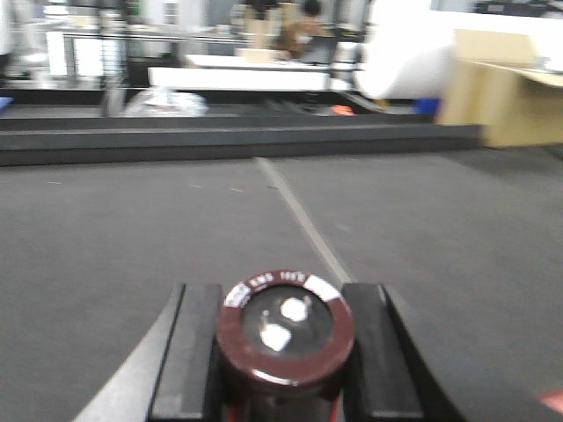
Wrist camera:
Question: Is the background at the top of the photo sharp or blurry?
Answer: Blurry

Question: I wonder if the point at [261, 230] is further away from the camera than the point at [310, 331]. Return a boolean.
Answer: true

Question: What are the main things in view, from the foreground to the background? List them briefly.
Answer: Black gripper fingers, round brown-rimmed part with two silver spots, dark surface, tan box

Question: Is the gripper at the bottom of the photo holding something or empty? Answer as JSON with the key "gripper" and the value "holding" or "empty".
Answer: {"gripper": "holding"}

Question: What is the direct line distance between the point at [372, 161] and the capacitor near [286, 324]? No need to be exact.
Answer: ~1.12 m

